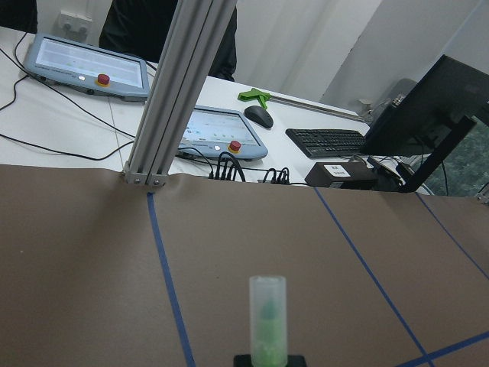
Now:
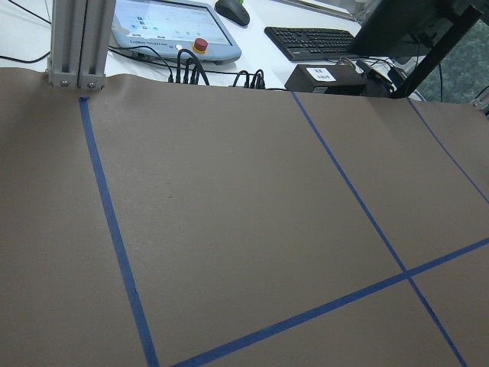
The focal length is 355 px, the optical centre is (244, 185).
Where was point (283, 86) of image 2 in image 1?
[303, 180]
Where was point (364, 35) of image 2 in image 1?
[375, 138]
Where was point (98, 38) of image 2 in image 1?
[168, 149]
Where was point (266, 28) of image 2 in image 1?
[287, 130]
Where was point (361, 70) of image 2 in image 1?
[372, 166]
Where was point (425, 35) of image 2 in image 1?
[428, 138]
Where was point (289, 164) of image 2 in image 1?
[315, 250]
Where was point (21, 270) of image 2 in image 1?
[104, 335]
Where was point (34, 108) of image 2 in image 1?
[113, 201]
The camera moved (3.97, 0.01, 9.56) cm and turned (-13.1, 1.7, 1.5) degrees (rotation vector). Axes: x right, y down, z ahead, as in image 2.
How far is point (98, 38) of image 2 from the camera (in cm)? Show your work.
Match in image 1: (168, 149)
Lens distortion: small
Without the rotation = (168, 149) rotated by (13.1, -1.7, -1.5) degrees = (151, 65)
Disparity in x = 151 - 98 = 53 px
Pixels from centre = 151 - 244 = -93 px
Depth = (focal length · move right - pixels from centre · move ahead) / disparity = (355 · 3.97 - (-93) · 9.56) / 53 = (1409.35 - (-889.08)) / 53 = 2298.43 / 53 = 43.4 cm
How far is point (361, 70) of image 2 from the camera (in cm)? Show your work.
Match in image 1: (372, 166)
Lens distortion: small
Without the rotation = (372, 166) rotated by (13.1, -1.7, -1.5) degrees = (363, 79)
Disparity in y = 79 - 70 = 9 px, too small to triangulate
Estimated depth ≈ 111.4 cm
